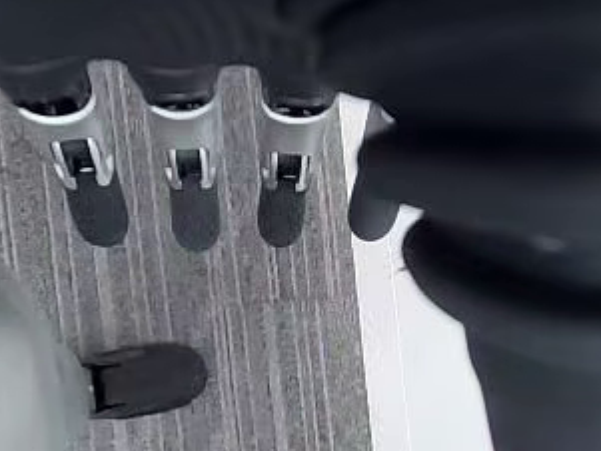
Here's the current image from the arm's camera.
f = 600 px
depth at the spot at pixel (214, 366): 59.1 cm.
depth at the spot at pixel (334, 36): 7.1 cm.
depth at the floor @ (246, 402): 59.4 cm.
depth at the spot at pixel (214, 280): 60.5 cm.
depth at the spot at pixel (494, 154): 6.3 cm.
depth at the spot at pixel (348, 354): 63.2 cm.
